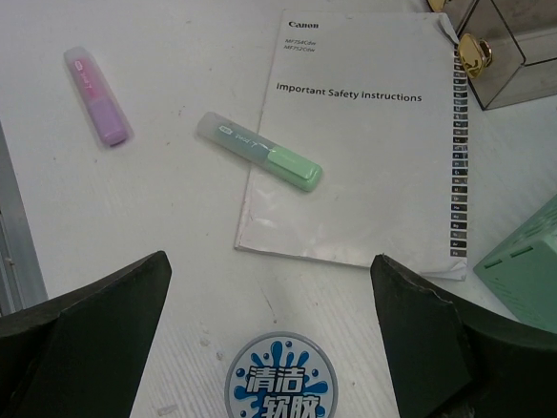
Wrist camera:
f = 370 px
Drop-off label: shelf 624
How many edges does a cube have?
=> A cube has 12 edges.
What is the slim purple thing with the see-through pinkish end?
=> It looks like a purple highlighter pen.
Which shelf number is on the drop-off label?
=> The drop-off label says shelf 624.
distance from camera to the booklet at (361, 131)? In mm, please. Answer in a sentence.
=> The depth is 334 millimeters.
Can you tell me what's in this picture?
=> A robot gripper's dark fingers hover over a white surface with various items on it, including stationery, printed material and some containers.
